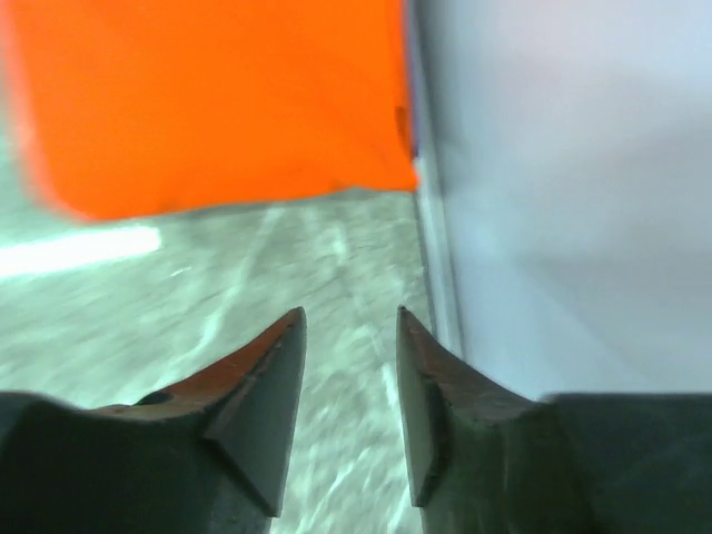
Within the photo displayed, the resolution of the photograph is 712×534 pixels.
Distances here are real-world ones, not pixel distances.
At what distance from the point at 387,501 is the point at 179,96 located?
1.018 ft

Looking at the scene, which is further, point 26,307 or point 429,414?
point 26,307

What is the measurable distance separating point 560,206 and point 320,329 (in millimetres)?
184

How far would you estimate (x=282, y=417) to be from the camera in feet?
0.358

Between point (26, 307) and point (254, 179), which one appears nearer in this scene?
point (254, 179)

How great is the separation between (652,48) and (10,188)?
1.148ft

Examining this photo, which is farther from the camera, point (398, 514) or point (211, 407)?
point (398, 514)

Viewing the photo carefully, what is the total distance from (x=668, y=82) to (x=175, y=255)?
0.919ft

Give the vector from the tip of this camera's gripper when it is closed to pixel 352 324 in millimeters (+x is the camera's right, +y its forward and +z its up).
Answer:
(-4, 168, -25)

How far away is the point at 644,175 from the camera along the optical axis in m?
0.146

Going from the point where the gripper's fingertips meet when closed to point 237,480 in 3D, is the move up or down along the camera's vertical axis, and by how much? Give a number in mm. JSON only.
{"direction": "down", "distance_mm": 18}

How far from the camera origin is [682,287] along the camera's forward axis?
0.138 meters

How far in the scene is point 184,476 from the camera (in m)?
0.056

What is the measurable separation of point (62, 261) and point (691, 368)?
34.1cm

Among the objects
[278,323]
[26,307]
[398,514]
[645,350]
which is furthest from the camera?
[398,514]

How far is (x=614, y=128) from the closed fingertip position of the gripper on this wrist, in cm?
11.6

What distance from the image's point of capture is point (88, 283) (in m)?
0.290

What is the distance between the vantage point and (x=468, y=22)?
250 mm

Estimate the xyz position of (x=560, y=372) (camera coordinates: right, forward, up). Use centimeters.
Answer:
(9.7, 21.7, -5.4)

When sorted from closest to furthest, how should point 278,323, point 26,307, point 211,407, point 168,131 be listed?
point 211,407 → point 278,323 → point 168,131 → point 26,307

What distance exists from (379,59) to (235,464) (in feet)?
0.801

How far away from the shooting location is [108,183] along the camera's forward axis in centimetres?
22.7

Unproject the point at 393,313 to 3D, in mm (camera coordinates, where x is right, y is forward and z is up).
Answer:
(21, 322, -35)

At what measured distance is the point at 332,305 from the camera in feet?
1.032

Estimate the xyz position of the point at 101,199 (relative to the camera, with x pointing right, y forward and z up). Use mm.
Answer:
(-138, 227, 34)

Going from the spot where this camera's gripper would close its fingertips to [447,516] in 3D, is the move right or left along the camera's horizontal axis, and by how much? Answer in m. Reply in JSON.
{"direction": "right", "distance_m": 0.019}

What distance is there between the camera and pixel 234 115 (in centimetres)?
23.8
